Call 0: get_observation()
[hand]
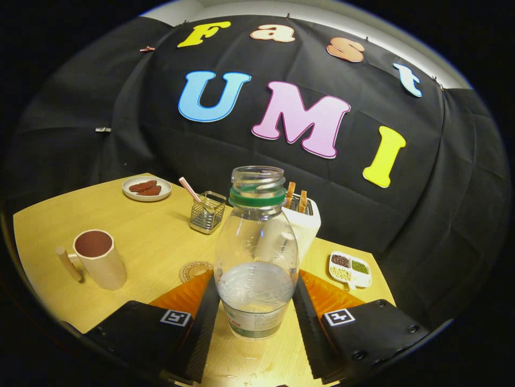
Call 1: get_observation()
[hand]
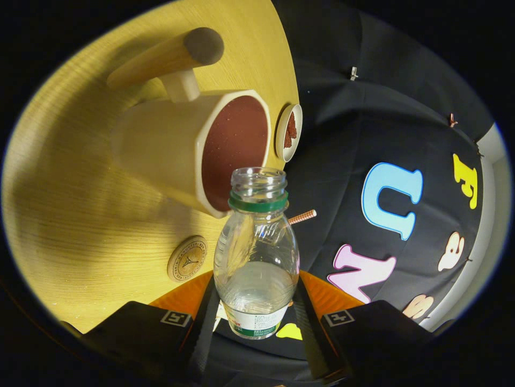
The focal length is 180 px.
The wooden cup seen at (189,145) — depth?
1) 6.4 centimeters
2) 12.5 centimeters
1) 6.4 centimeters
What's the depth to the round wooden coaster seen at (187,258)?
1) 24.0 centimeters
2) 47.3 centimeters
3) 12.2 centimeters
1) 24.0 centimeters
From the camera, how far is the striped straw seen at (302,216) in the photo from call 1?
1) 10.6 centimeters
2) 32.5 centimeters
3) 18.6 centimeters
2) 32.5 centimeters
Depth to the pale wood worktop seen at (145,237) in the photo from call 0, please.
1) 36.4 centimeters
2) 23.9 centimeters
1) 36.4 centimeters
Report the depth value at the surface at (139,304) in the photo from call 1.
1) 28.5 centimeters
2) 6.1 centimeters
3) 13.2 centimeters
2) 6.1 centimeters
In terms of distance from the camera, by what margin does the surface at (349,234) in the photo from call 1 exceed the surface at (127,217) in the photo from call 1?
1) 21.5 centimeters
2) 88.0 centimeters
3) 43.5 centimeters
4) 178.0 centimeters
3) 43.5 centimeters
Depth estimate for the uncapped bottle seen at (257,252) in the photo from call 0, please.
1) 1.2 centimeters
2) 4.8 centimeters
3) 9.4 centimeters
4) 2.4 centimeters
3) 9.4 centimeters
